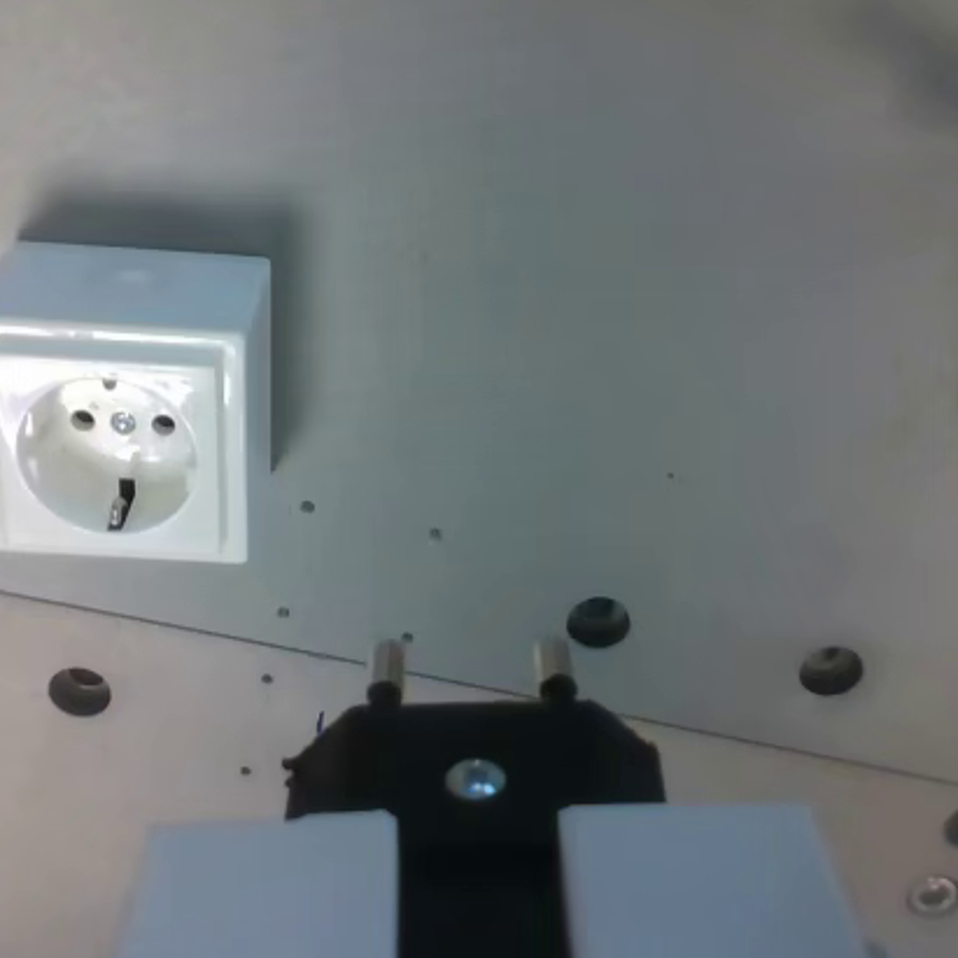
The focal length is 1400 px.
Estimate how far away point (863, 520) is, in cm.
38.5
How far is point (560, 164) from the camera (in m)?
0.338
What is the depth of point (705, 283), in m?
0.352
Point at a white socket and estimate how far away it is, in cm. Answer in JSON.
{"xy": [120, 360], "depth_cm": 31.1}
